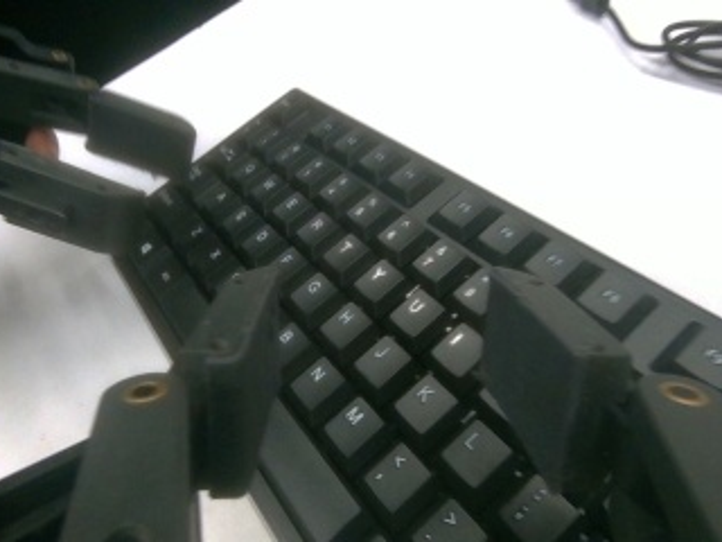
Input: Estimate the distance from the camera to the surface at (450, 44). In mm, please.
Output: 287
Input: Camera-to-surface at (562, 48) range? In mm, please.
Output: 258
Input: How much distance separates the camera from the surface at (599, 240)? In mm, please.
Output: 183
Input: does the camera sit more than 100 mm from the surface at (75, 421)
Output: yes
